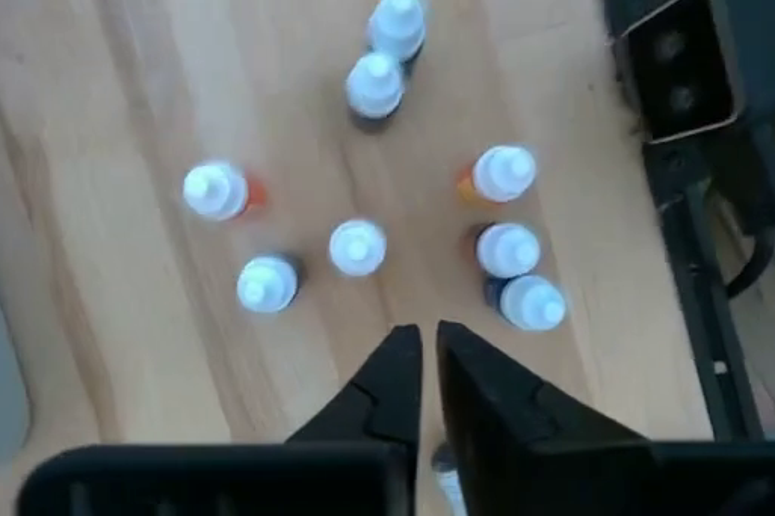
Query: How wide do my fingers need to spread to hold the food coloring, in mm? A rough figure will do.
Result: 18 millimeters
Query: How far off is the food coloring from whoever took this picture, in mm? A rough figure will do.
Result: 142 millimeters
